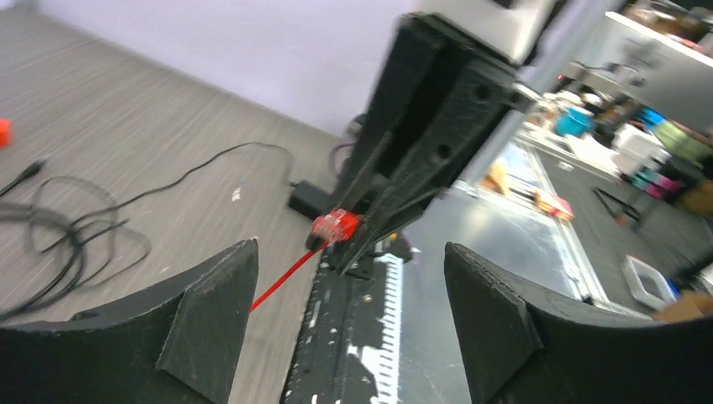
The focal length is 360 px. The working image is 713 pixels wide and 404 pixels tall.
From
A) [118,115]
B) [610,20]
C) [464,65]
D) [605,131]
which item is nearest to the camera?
[464,65]

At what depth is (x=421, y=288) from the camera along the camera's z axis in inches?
22.27

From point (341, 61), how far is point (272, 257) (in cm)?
43.3

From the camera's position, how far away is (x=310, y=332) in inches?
17.49

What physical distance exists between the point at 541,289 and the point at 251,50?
30.35 inches

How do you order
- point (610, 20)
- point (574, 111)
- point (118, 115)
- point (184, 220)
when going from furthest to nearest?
point (574, 111)
point (610, 20)
point (118, 115)
point (184, 220)

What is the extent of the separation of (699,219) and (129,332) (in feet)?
19.282

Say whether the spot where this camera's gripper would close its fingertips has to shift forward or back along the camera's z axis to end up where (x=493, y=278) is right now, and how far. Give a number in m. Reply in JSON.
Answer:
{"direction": "back", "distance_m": 0.050}

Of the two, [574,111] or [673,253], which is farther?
[673,253]

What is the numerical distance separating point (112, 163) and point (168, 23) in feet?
1.211

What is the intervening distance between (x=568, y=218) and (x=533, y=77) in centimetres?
42.4

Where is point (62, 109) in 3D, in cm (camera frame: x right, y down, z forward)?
(-44.9, -14.5, 55.0)

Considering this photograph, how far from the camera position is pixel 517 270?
69.6 centimetres

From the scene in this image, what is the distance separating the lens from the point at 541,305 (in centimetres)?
7.9

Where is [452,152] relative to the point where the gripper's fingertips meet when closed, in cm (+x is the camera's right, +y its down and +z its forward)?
(4.8, -4.2, 2.3)

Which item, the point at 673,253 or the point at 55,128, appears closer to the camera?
the point at 55,128

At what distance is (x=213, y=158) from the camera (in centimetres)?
60.1

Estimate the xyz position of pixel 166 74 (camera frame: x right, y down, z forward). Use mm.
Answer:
(-379, -260, 721)

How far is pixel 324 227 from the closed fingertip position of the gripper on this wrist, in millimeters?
28

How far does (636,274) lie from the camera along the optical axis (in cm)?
254.3

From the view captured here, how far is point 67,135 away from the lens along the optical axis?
51.7cm

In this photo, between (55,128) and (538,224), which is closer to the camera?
(55,128)

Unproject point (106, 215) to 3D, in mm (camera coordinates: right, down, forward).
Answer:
(-314, 14, 452)

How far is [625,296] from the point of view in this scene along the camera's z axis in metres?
2.445

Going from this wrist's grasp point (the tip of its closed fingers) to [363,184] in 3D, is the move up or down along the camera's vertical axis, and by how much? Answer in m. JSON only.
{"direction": "up", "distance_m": 0.028}

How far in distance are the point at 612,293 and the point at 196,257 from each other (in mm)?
2792

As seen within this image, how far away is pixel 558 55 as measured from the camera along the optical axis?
2.121ft
